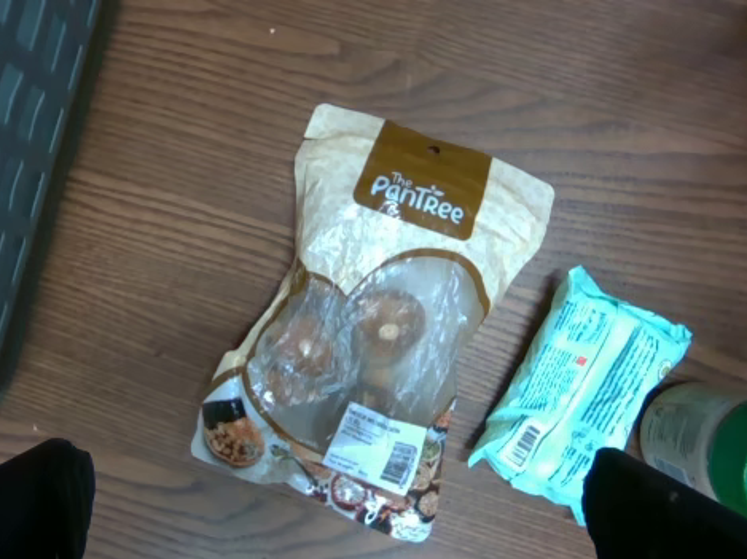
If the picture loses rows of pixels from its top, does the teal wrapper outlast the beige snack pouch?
yes
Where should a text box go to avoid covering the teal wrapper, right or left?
left
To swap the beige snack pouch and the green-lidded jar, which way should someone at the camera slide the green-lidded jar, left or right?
left
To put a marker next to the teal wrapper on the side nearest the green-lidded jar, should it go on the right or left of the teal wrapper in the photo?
right
